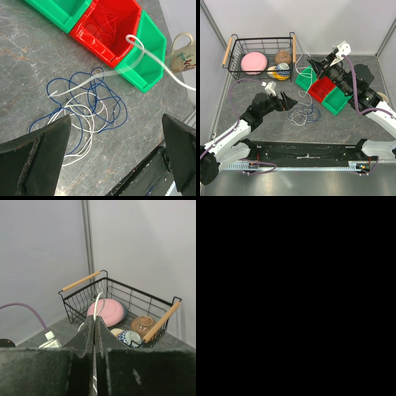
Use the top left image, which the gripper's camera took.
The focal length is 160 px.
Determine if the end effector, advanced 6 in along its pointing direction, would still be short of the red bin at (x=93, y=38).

Yes.

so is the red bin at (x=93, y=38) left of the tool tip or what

Yes.

